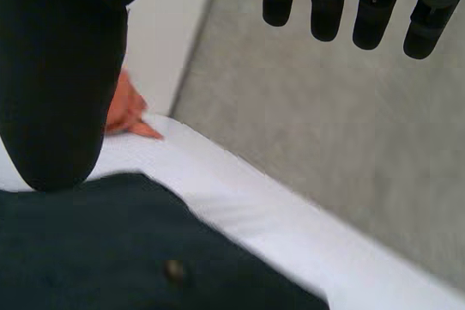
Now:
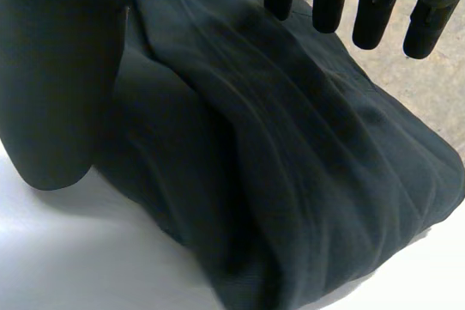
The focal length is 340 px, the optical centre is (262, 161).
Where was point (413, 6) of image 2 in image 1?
[269, 87]
